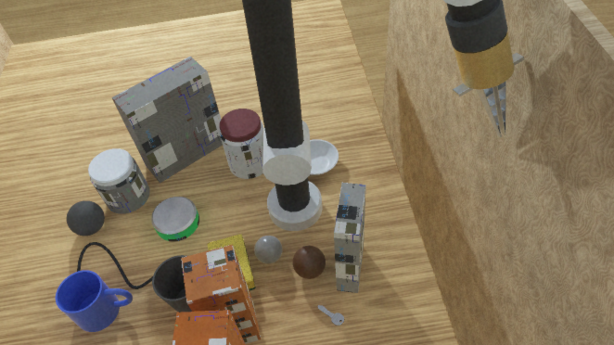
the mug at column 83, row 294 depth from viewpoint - 0.864 meters
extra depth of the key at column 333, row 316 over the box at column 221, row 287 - 0.158 meters
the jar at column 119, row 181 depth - 0.917 meters
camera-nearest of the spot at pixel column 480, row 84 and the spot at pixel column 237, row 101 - the spot at pixel column 480, row 84
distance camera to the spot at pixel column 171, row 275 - 0.838 meters
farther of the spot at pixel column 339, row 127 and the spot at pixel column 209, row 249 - the spot at pixel column 339, row 127
